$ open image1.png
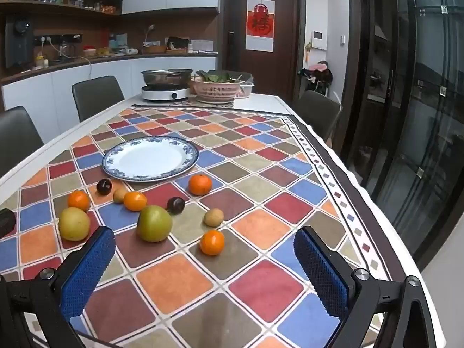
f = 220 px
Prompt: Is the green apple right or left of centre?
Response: left

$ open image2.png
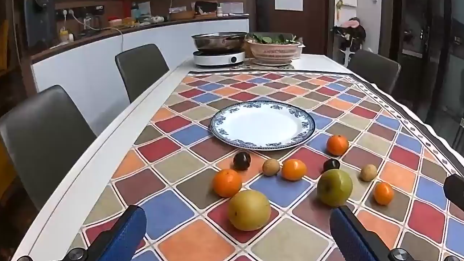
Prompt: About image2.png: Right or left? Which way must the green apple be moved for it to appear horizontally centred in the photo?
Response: left

